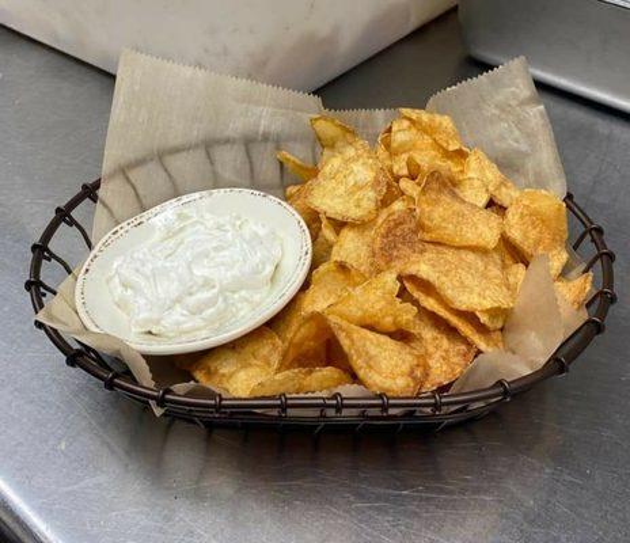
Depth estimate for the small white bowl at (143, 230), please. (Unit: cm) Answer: 58.2 centimeters
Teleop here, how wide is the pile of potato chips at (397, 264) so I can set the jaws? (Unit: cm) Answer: 15.1 centimeters
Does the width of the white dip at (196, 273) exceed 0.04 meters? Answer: yes
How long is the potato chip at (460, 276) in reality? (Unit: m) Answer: 0.050 meters
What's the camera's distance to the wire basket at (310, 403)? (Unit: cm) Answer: 47.0 centimeters
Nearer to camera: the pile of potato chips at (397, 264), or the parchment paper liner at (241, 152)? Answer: the pile of potato chips
